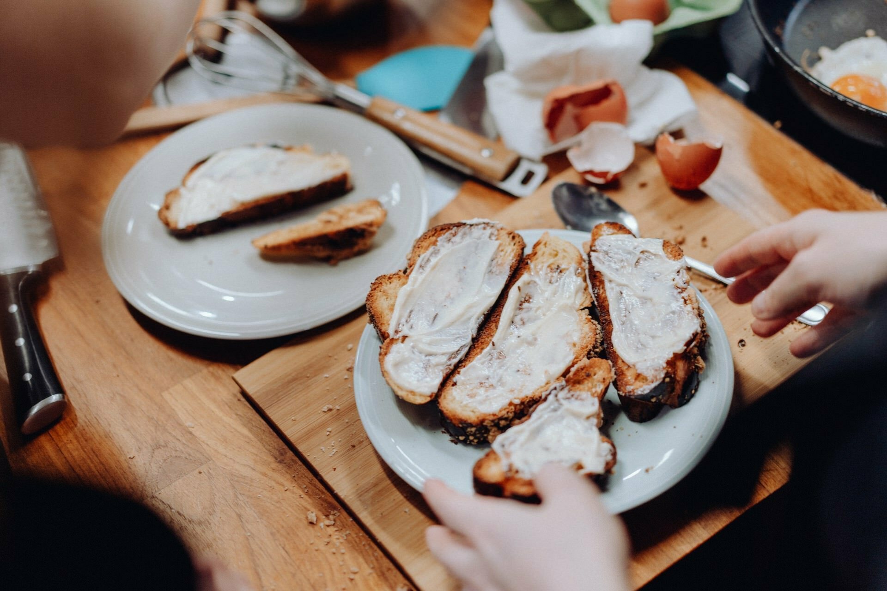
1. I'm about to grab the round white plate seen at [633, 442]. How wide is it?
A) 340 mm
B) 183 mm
B
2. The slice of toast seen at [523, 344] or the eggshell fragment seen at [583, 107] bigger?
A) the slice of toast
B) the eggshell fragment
A
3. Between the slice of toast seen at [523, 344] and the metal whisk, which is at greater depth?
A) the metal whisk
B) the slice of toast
A
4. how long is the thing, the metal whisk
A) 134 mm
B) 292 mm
B
